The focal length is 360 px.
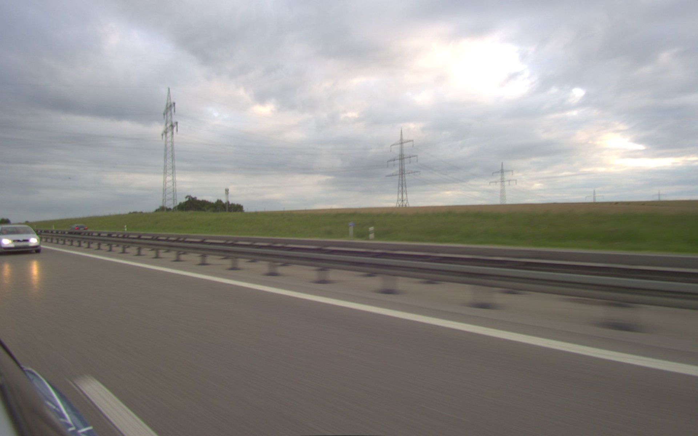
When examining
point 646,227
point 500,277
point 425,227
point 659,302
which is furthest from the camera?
point 425,227

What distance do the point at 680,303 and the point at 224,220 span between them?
56.7m

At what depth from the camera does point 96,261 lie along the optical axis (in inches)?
556

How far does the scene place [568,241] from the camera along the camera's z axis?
66.2ft

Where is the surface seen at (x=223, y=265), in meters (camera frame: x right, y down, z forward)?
(-4.37, 1.71, 13.20)

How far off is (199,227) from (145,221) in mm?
26301

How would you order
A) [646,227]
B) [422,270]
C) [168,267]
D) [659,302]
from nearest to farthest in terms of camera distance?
[659,302] → [422,270] → [168,267] → [646,227]

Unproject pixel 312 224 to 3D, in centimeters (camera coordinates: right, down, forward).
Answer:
(-362, 87, 4190)

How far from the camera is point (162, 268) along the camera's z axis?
11476 mm

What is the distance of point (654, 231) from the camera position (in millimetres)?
20156

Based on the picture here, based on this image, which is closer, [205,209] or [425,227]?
[425,227]

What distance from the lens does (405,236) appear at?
27.0 m

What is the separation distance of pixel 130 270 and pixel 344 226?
91.0 ft

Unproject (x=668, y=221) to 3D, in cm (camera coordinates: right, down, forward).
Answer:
(2011, 26, 2249)

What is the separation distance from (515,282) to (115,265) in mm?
12879

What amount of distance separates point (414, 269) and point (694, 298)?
151 inches

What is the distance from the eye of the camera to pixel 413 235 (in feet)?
86.5

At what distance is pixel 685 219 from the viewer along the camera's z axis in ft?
73.4

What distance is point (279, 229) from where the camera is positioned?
3987 cm

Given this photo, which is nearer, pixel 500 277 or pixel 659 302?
pixel 659 302

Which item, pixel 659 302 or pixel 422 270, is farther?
pixel 422 270

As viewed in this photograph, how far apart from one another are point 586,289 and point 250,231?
40.2 meters

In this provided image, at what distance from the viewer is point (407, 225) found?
1319 inches
